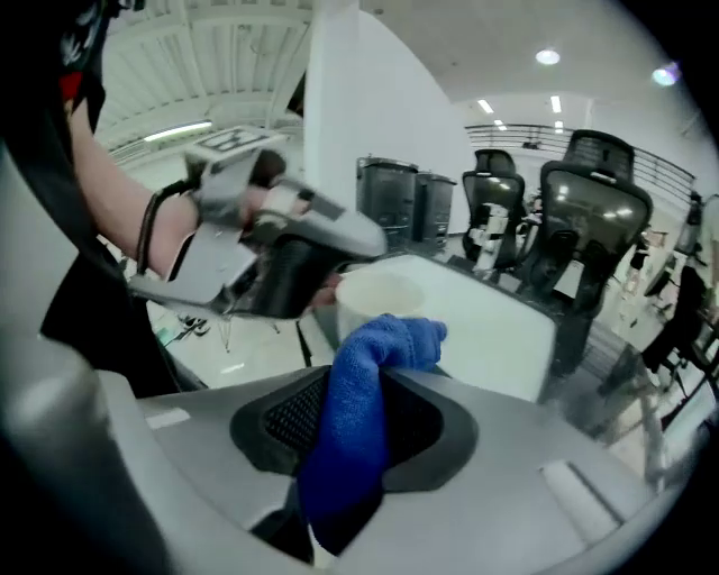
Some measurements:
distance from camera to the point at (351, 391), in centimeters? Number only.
8.5
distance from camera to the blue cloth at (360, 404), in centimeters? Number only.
8.2
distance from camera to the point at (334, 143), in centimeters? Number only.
77.9
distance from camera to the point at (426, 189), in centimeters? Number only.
160.9
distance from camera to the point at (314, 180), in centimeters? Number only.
87.8
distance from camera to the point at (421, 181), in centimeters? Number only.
159.9
